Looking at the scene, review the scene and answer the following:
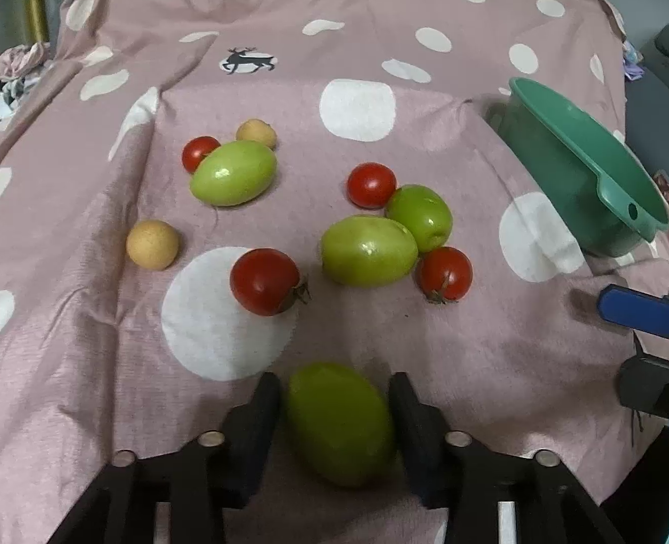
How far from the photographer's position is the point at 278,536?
0.081 m

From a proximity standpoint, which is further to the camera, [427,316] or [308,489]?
[427,316]

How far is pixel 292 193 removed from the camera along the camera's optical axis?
0.187m

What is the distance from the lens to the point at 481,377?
13.6 cm

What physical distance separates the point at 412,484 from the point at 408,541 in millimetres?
45

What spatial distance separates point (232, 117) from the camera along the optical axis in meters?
0.207

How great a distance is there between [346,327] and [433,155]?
0.550 feet

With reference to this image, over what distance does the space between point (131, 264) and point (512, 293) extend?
0.214 m

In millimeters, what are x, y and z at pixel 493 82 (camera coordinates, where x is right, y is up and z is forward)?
(261, 322, 399)

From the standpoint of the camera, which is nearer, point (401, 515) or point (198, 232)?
point (401, 515)

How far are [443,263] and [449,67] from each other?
420 millimetres

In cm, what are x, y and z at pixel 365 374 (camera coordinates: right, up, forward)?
(1.4, -4.6, 13.3)

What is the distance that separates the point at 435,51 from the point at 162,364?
1.877 feet

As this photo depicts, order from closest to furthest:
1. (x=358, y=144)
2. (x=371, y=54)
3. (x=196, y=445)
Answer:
(x=196, y=445) < (x=358, y=144) < (x=371, y=54)

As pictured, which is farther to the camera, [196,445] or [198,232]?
[198,232]

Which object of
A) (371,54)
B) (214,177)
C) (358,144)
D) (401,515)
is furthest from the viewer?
(371,54)

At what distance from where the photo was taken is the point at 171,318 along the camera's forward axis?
0.432 feet

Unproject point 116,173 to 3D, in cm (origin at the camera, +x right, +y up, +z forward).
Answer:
(-12.4, 5.9, 14.0)

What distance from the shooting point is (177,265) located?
5.82 inches

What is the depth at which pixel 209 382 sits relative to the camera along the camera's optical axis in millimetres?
120

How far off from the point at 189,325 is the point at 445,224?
136 millimetres

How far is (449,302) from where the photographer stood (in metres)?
0.159

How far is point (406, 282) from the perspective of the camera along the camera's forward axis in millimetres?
163
